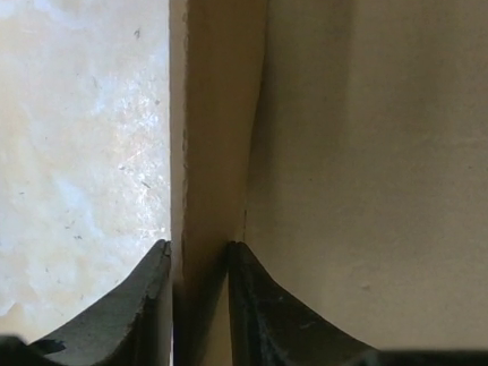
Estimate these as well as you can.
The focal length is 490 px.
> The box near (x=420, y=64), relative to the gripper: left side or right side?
right
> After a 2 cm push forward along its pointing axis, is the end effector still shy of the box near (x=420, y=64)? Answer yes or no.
yes
